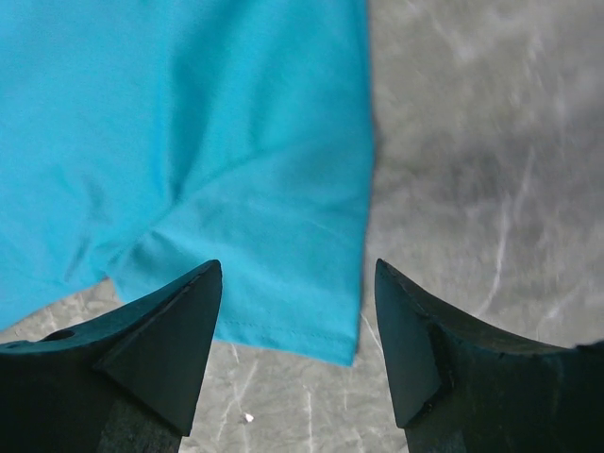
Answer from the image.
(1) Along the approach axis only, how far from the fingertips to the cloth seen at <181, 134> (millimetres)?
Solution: ~77 mm
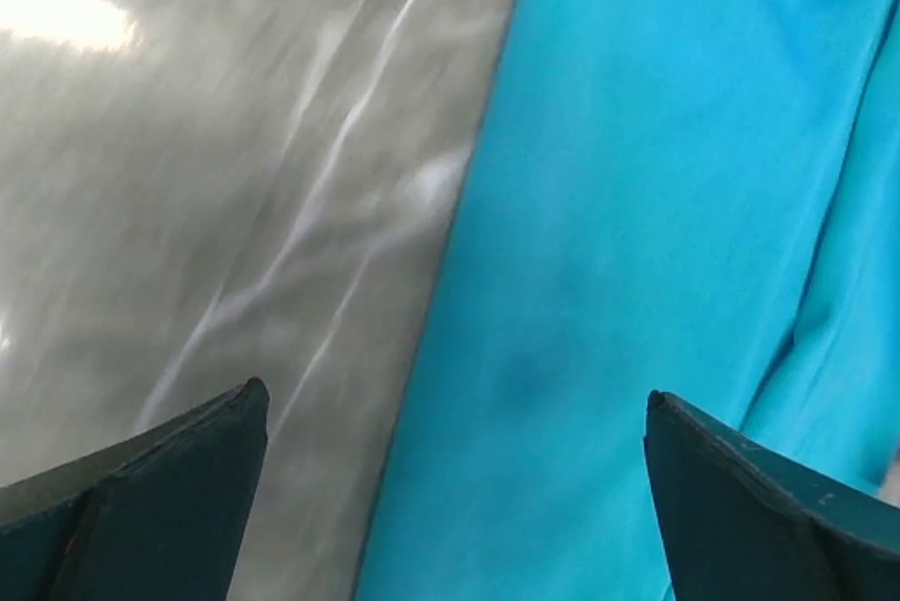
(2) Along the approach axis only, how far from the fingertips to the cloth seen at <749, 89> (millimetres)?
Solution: ~114 mm
